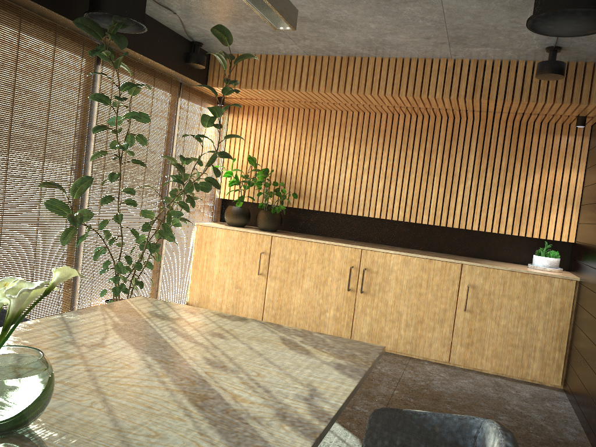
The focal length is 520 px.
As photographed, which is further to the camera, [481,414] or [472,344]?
[472,344]

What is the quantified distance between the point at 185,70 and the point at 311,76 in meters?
1.51

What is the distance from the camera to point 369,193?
23.3 ft

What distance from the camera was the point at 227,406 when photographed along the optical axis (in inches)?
80.2

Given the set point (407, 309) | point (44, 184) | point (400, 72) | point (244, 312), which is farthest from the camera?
point (244, 312)

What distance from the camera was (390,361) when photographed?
609 cm

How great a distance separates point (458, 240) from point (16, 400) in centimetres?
616

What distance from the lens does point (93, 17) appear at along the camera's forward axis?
167 inches

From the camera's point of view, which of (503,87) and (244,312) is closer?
(503,87)

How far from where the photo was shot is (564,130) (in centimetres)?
631

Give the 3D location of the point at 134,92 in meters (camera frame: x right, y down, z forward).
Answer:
(-1.65, -1.32, 5.21)

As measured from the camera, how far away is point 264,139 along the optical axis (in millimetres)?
7626

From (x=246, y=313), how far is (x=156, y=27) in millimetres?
3763

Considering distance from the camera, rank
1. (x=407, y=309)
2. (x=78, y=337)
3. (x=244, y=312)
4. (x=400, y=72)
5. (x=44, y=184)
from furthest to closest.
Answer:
(x=244, y=312) > (x=407, y=309) > (x=400, y=72) > (x=44, y=184) > (x=78, y=337)

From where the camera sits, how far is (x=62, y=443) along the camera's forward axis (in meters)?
1.61

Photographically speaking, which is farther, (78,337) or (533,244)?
(533,244)

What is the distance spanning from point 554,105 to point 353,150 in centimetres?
263

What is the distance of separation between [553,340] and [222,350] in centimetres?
455

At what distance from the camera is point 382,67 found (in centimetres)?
590

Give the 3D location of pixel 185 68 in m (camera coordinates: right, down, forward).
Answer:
(-1.34, -1.85, 6.18)

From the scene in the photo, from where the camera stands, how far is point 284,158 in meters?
7.52

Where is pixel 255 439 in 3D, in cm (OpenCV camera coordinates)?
(-15, 75, 179)

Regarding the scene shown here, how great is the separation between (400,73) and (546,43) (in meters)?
1.53
